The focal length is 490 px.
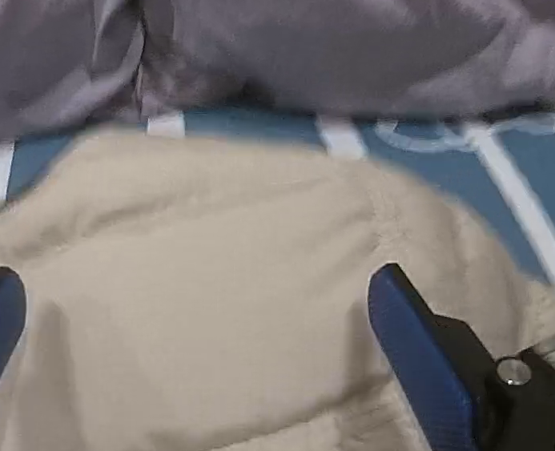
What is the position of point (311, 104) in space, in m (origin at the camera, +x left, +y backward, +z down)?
(-0.028, -0.378, -0.093)

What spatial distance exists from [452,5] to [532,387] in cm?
31.6

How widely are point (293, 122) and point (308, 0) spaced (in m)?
0.11

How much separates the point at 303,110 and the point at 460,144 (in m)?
0.14

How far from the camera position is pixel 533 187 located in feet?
1.23

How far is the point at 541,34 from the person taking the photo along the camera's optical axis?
0.39 m

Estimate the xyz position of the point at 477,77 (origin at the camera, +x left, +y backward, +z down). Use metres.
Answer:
(-0.171, -0.375, -0.116)

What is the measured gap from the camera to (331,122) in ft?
1.28

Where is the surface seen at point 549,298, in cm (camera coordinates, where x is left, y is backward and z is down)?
(-14.3, -23.0, 4.3)

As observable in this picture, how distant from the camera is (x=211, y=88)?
0.37 m

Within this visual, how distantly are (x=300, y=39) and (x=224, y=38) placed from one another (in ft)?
0.17

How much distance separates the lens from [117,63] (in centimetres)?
33.5

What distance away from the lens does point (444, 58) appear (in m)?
0.35

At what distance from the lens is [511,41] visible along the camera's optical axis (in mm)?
367

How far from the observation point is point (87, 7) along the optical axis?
295 mm

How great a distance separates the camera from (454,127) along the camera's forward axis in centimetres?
40.6
